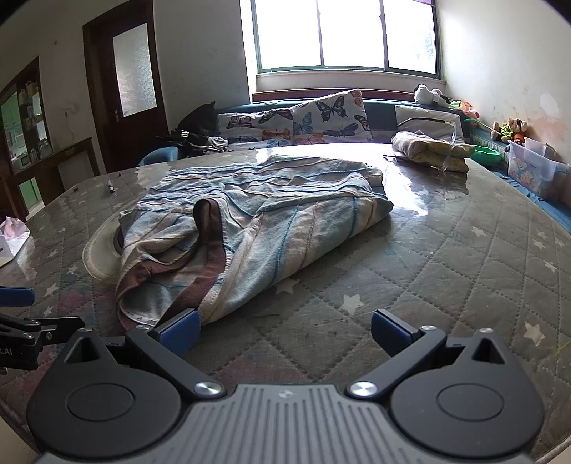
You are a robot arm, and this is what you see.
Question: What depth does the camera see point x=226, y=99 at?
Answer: 1.94 m.

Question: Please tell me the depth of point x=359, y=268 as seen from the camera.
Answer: 0.25 m.

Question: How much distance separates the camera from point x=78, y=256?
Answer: 0.31 m.

